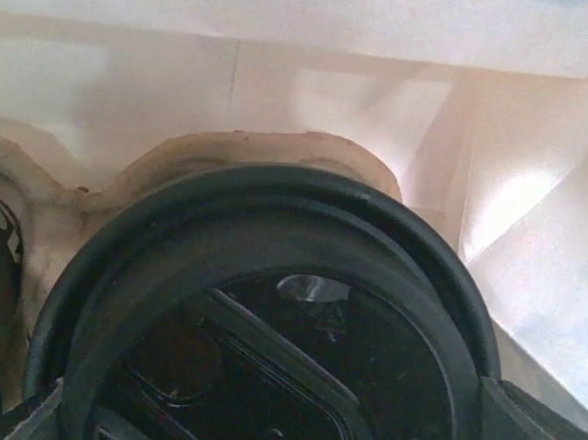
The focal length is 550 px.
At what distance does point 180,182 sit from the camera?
9.6 cm

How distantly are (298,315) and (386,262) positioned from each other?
0.017 metres

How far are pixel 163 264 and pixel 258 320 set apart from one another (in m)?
0.018

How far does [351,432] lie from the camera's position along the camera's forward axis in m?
0.091

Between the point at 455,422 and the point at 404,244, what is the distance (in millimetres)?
32

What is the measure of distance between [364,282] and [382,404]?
2.2cm

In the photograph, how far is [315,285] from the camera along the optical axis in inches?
3.46

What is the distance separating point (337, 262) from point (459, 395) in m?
0.032

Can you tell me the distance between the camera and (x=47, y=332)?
9.3 cm

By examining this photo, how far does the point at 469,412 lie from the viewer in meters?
0.094

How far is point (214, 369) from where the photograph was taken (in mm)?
88

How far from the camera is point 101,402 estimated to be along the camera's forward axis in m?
0.081

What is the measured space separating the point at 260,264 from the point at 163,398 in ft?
0.092

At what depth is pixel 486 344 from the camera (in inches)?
4.15

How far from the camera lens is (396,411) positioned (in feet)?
0.306

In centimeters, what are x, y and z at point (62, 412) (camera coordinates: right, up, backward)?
(-3.6, -3.0, -8.2)

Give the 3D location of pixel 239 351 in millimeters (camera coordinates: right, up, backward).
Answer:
(-9, -21, -88)

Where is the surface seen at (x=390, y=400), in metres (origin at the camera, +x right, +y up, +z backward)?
(0.016, -0.030, -0.093)
